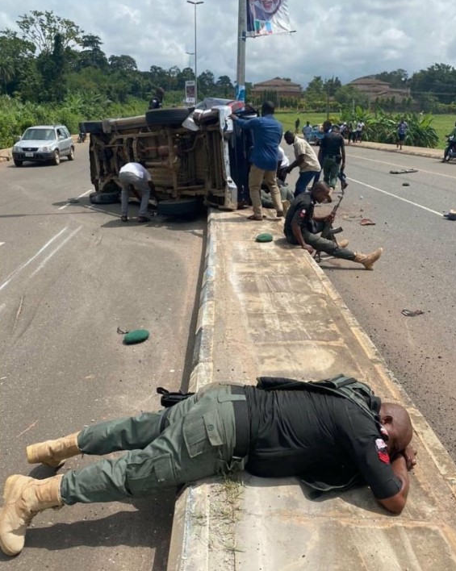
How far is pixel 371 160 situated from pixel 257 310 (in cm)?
1983

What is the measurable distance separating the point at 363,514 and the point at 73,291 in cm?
505

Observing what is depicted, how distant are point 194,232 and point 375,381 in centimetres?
641

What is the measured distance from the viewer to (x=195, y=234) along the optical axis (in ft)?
32.1

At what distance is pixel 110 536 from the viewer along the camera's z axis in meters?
2.90

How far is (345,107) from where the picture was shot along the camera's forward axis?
177 ft

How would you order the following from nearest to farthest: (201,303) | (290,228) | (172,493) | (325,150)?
(172,493)
(201,303)
(290,228)
(325,150)

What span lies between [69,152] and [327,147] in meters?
15.1

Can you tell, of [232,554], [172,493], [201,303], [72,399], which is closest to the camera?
[232,554]

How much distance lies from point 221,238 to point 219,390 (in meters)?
5.59

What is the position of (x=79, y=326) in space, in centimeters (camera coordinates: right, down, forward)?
(-164, 45, 573)

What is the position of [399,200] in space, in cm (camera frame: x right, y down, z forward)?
(420, -209, 1266)

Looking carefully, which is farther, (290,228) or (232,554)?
(290,228)

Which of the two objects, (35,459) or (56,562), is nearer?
(56,562)

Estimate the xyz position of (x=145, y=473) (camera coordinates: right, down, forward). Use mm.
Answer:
(-446, 1016, 2811)

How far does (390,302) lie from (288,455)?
381cm

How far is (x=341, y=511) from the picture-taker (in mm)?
2763

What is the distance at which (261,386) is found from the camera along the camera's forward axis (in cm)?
320

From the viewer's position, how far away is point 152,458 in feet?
9.28

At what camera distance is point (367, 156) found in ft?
85.9

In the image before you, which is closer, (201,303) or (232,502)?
(232,502)

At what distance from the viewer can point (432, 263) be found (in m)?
7.63

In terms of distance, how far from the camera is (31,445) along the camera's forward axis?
3.31m
